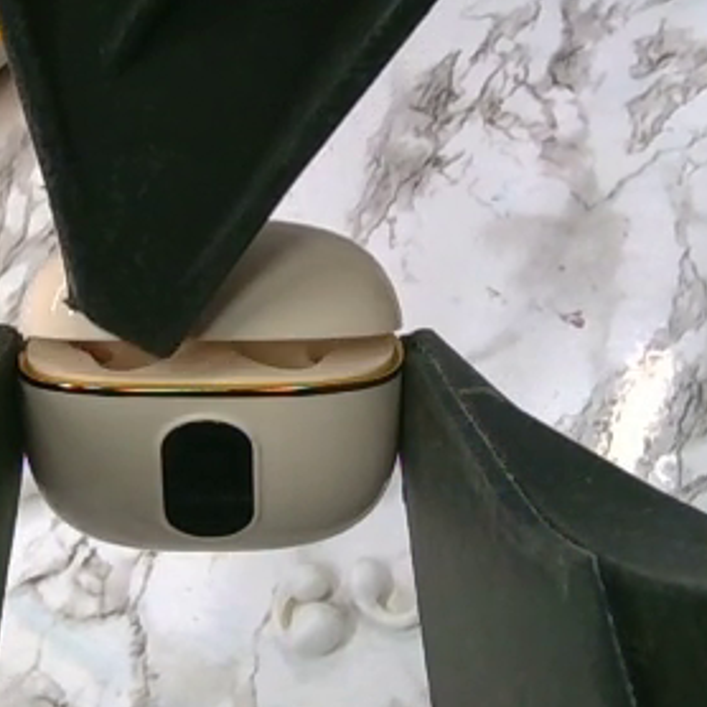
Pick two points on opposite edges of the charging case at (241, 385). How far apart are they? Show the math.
Real span ≈ 4.9 cm
Edge pixels: (24, 385), (398, 385)
Span in the image = 398 − 24 = 374 px
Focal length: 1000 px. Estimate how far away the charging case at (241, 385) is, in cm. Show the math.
Depth = focal length × real span / span in the image = 1000 × 4.9 / 374 = 13.1 cm
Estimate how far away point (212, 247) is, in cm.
11.7
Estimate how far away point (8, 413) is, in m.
0.13
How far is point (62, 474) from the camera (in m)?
0.13
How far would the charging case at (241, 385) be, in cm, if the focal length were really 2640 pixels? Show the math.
Depth = focal length × real span / span in the image = 2640 × 4.9 / 374 = 34.6 cm
